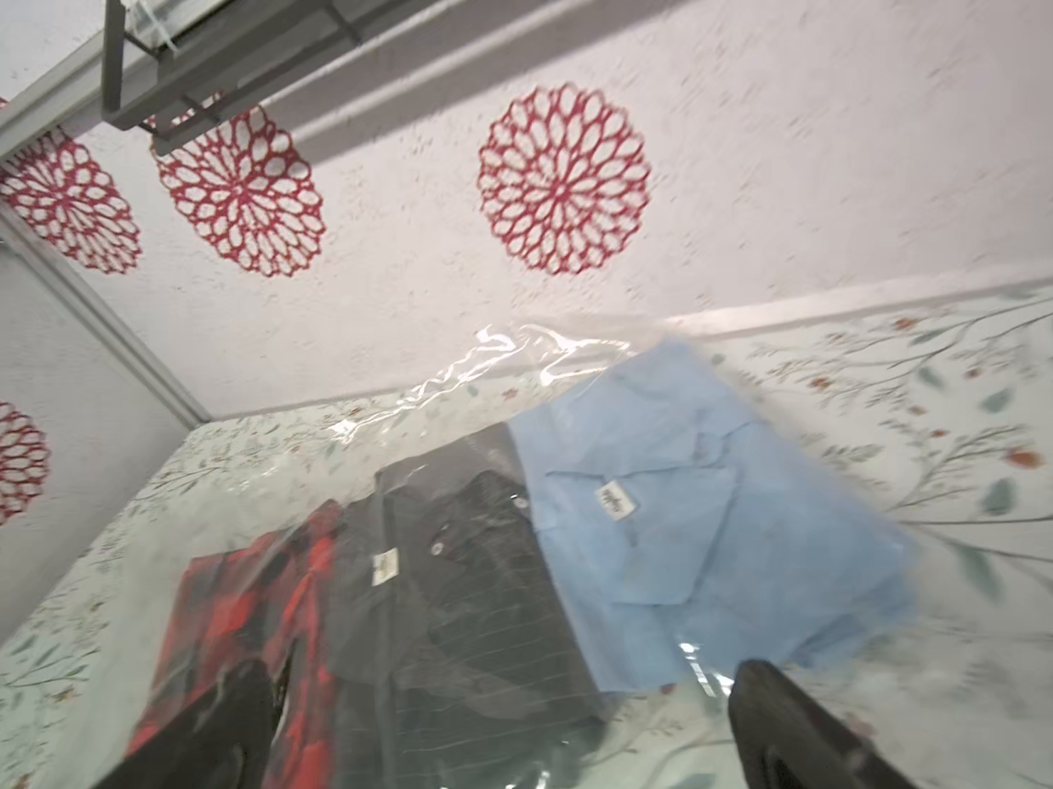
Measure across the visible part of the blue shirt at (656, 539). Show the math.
Actual size ≈ 20.0 cm
Edges: (554, 582), (824, 471)
Size in the image = sqrt((824 - 554)^2 + (582 - 471)^2) = 292 px
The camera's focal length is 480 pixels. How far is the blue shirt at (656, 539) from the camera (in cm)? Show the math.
Depth = focal length * actual size / size in the image = 480 * 20.0 / 292 = 32.9 cm
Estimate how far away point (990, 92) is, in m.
0.351
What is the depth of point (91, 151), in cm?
56.6
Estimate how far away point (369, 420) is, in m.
0.631
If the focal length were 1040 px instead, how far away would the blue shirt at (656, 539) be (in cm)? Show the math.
Depth = focal length * actual size / size in the image = 1040 * 20.0 / 292 = 71.2 cm
